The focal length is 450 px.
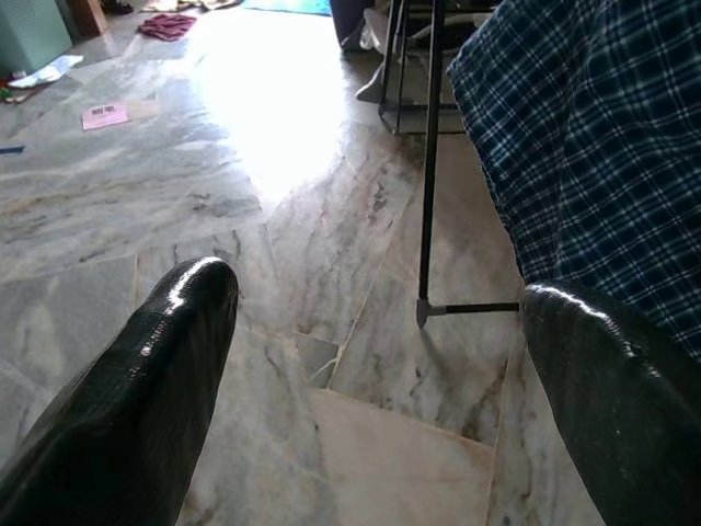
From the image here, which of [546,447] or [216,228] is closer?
[546,447]

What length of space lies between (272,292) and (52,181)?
2.409 ft

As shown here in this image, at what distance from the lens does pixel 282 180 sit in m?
1.19

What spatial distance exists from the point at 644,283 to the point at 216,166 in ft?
3.67

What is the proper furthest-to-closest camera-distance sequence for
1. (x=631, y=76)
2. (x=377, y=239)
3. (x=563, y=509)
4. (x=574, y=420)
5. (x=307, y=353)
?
(x=377, y=239) > (x=307, y=353) > (x=563, y=509) > (x=631, y=76) > (x=574, y=420)

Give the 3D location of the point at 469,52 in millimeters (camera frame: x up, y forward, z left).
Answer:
(185, 386, -102)

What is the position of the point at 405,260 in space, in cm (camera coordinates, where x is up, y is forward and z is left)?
(0.3, 100.9, -12.0)

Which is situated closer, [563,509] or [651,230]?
[651,230]

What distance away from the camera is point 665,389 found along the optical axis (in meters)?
0.06

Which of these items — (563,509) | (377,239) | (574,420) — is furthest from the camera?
(377,239)

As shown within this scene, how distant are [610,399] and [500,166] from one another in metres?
0.35

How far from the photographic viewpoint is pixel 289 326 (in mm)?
890

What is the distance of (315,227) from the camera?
1072mm

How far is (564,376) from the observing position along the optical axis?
8.3cm

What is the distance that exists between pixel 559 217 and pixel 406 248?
680mm

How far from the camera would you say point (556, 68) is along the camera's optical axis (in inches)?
13.05

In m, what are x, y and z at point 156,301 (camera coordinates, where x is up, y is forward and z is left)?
(-0.007, 0.076, 0.034)

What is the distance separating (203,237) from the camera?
104.4 centimetres

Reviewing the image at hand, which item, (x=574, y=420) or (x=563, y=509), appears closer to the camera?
(x=574, y=420)

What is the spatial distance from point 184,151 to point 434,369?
3.055ft

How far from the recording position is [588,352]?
3.01 inches

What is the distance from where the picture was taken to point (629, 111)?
0.29 m

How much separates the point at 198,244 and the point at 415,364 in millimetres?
567
